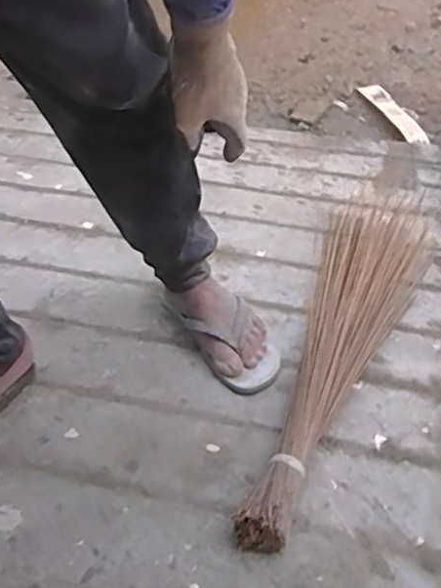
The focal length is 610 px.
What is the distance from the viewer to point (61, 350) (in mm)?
842

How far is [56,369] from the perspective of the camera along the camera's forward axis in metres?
0.814

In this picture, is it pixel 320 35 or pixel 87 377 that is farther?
pixel 320 35

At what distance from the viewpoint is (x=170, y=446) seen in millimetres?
717

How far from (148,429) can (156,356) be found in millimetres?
125

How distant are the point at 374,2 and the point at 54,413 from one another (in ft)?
5.691

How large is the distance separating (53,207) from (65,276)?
235mm

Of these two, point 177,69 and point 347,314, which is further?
point 347,314

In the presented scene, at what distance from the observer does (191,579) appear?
0.593m

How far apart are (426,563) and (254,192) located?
2.524 ft

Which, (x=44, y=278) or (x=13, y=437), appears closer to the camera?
(x=13, y=437)

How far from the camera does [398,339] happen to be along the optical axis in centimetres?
87.9

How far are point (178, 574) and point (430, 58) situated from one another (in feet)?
5.225

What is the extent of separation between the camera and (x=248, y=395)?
0.785 metres

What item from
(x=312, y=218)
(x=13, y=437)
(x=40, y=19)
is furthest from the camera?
(x=312, y=218)

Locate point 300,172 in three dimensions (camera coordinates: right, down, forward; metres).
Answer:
(0.171, -0.260, 1.305)

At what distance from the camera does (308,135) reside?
147.1 centimetres

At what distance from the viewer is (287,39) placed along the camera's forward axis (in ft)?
5.919

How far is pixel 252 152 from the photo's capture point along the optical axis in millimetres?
1372

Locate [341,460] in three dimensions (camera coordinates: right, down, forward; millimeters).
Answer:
(139, 191, 714)

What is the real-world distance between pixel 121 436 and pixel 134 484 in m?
0.067

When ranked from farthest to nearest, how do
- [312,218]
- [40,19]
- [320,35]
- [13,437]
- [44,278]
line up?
[320,35], [312,218], [44,278], [13,437], [40,19]

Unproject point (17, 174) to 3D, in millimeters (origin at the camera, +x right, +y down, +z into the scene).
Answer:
(-416, -246, 1242)
